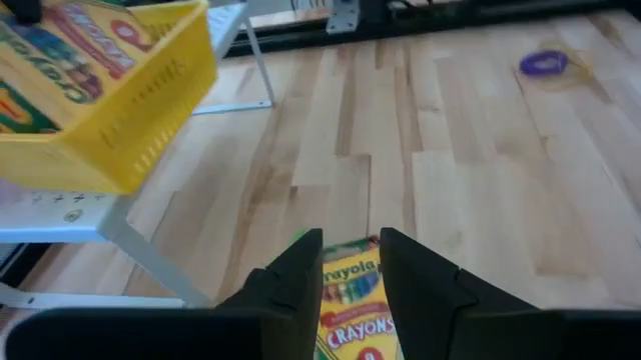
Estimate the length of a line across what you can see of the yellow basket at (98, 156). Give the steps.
True span ≈ 15.3 cm
Edge pixels: (42, 187), (207, 27)
Span in pixels = √((207 − 42)² + (187 − 27)²) = 230 px
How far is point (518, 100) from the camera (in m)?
0.38
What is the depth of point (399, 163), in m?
0.35
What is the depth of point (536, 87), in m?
0.39
